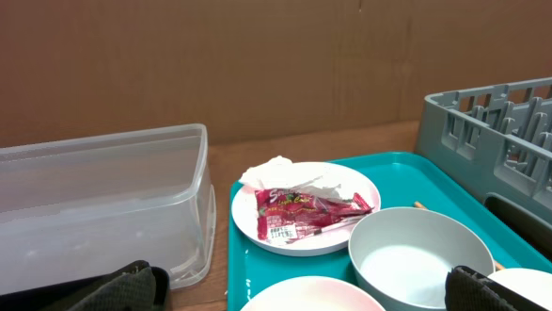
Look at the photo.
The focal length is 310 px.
Quick one: lateral offset from the jaws to the round pale plate at pixel (310, 306)? -> Right: 0.8 cm
So if I just push forward from here, do I pass within 5 cm of the red wrapper at pixel (295, 212)? True or false? -> False
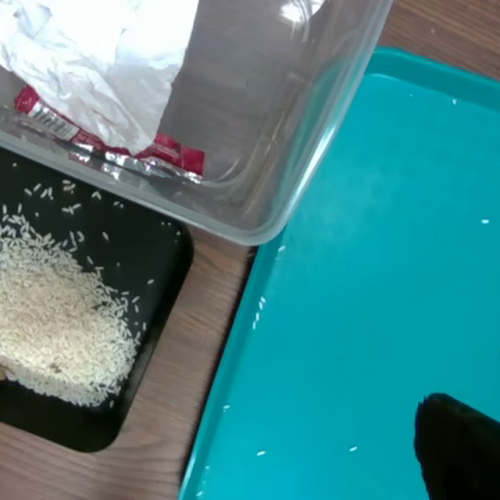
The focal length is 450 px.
Quick one: lateral offset from the jaws to the teal tray at pixel (453, 263)? -> Right: 18.9 cm
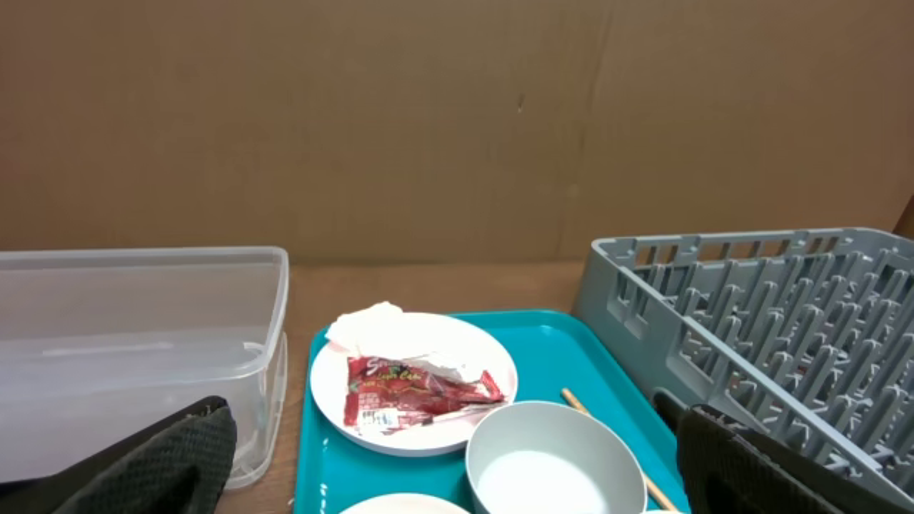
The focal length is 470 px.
Quick one: lateral offset from the jaws to the red wrapper at pixel (397, 394)? -> Left: 5.1 cm
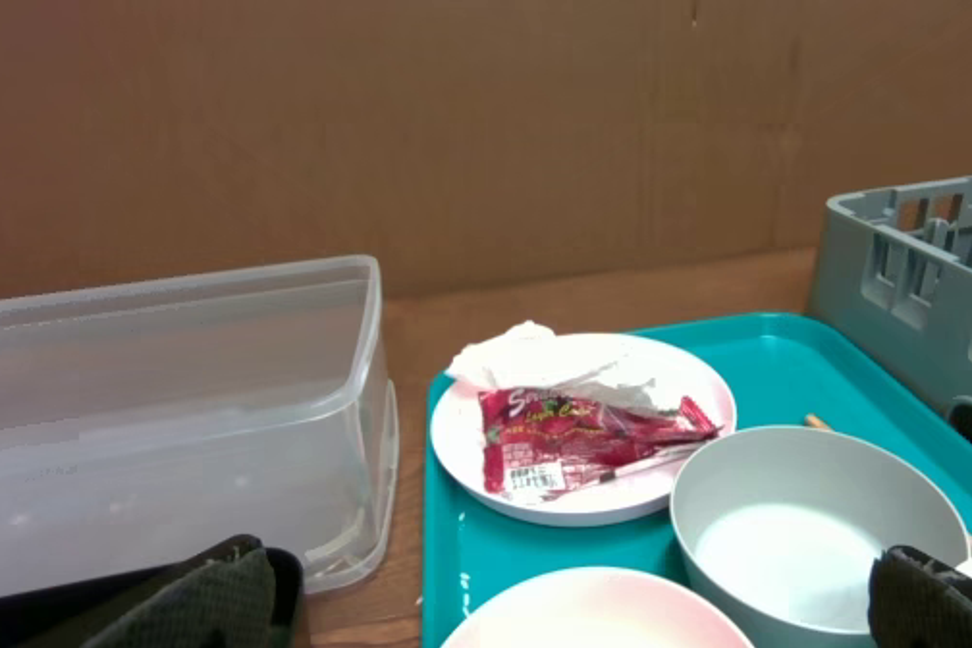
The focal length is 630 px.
Quick one: lateral offset from the jaws to the red wrapper at pixel (562, 436)? -> Left: 0.7 cm
